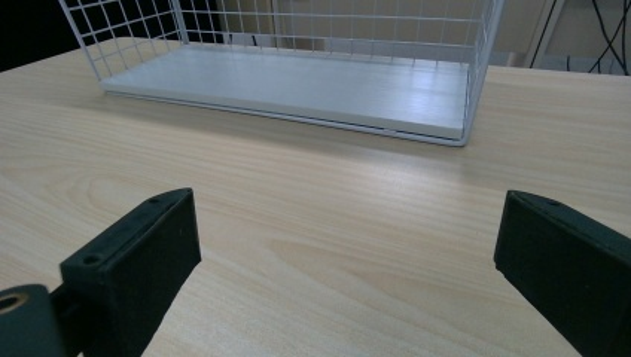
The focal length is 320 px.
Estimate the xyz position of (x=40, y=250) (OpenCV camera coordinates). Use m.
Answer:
(-0.163, 0.043, 0.191)

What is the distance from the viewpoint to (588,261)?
0.067 m

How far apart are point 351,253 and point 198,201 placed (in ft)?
0.365

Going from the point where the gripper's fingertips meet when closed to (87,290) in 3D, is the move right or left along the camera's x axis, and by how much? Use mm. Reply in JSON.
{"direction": "left", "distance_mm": 49}

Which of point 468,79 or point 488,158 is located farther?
point 468,79

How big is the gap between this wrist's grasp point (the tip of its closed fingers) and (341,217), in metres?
0.086

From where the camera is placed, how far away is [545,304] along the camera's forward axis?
7.9 centimetres

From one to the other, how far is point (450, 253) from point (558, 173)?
11.1 cm

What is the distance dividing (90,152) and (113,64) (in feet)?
0.883

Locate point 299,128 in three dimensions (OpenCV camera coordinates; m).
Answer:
(-0.013, -0.044, 0.285)

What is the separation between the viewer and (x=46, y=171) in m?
0.258

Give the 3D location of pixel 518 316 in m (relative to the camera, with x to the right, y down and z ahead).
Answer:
(0.089, 0.061, 0.141)

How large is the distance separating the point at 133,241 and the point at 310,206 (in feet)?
0.476

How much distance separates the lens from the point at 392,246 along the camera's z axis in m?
0.176

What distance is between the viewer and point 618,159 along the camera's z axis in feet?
0.729

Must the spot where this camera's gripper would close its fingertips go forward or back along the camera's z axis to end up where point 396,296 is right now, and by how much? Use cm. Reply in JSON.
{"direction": "forward", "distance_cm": 4.0}

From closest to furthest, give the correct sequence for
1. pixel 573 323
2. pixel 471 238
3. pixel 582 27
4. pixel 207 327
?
pixel 573 323 → pixel 207 327 → pixel 471 238 → pixel 582 27

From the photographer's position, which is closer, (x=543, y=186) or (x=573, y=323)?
(x=573, y=323)

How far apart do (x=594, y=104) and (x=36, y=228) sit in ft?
1.479

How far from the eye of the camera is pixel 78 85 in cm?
41.2

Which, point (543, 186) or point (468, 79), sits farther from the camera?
point (468, 79)

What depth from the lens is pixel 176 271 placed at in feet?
0.266

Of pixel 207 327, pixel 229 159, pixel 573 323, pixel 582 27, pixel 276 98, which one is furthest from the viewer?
pixel 582 27

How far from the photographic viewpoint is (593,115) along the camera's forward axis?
0.903 ft

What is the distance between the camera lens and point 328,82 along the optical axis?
35.2 cm

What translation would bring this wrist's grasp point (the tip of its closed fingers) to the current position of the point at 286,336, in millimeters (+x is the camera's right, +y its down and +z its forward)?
(-21, 63, 29)

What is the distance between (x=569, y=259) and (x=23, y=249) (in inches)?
10.37
